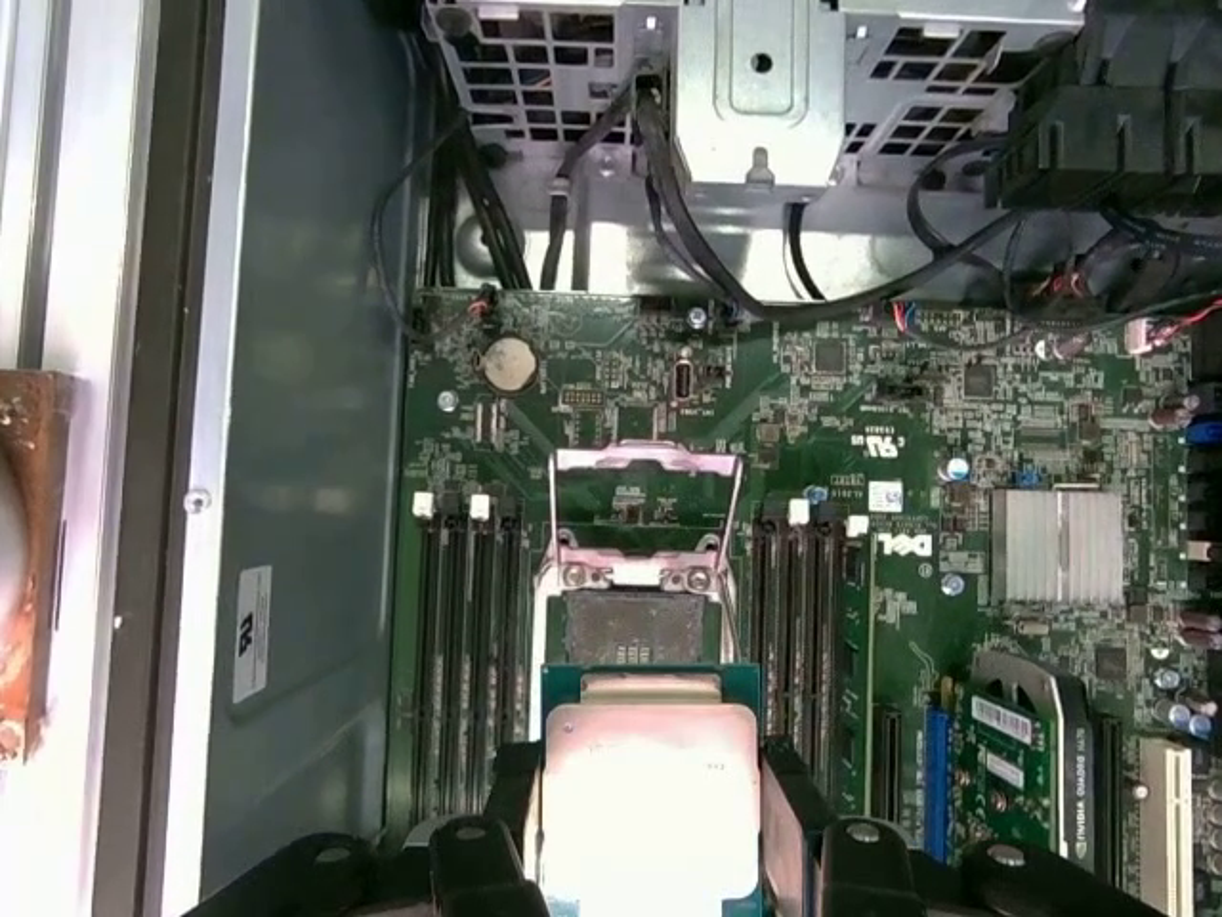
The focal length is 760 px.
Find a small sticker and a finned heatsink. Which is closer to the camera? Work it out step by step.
Small sticker: at (254, 642), depth ≈ 17.7 cm
Finned heatsink: at (1054, 547), depth ≈ 27.8 cm
Compare the depths: 17.7 < 27.8
Closer: small sticker
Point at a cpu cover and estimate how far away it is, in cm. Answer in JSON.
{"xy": [646, 453], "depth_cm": 28.3}
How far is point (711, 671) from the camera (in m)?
0.16
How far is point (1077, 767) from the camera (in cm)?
21.6
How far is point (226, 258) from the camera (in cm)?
14.2
